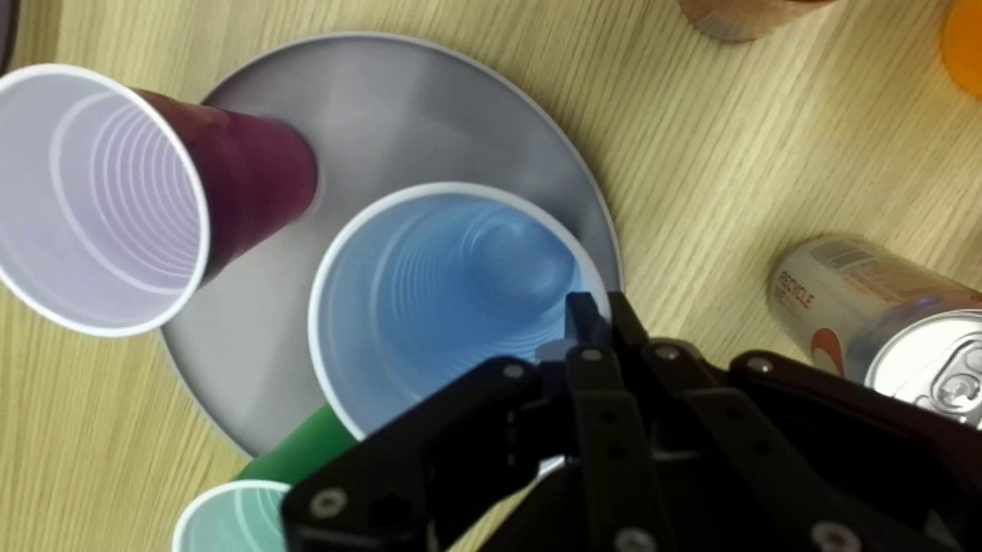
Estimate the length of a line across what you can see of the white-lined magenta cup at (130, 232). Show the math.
Real size: about 8.5 cm
Opposite edges: (102, 336), (167, 98)
Apparent size = sqrt((167 - 102)^2 + (336 - 98)^2) = 247 px
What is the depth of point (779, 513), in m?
0.075
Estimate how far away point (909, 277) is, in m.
0.204
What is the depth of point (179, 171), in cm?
27.5
